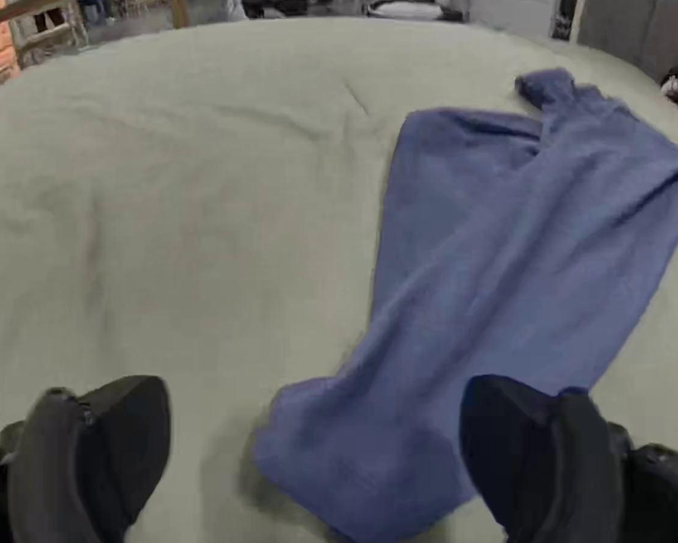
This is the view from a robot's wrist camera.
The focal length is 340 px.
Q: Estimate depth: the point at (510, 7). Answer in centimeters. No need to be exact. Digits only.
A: 214
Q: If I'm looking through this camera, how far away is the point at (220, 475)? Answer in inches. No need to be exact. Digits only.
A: 4
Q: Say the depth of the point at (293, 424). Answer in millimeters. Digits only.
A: 117
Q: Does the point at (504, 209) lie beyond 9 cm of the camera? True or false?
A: true
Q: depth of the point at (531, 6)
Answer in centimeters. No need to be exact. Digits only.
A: 197
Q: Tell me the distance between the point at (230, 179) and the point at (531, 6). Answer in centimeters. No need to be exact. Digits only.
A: 318
